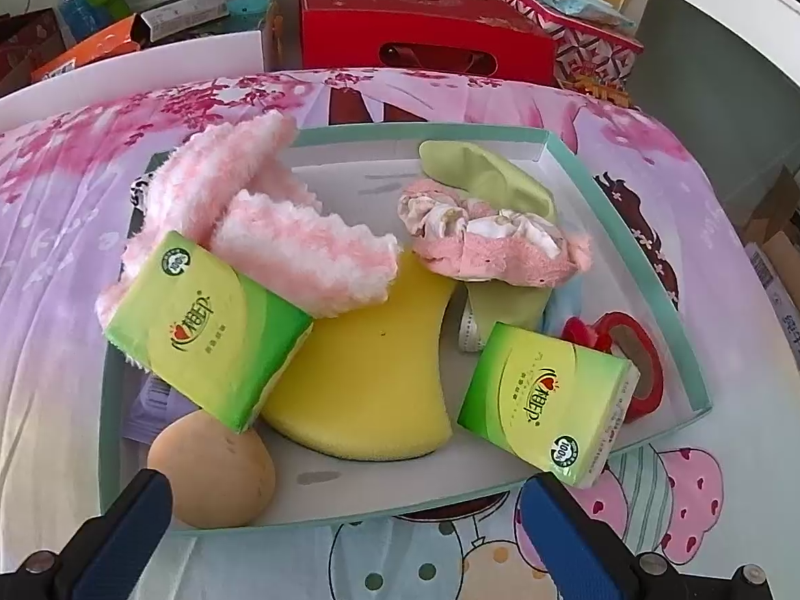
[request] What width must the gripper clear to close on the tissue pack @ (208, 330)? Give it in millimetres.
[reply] 45 mm
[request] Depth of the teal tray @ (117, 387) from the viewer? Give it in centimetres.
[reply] 16.9 cm
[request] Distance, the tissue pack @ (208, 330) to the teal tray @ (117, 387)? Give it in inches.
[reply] 2.7 in
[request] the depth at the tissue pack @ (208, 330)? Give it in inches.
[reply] 5.4 in
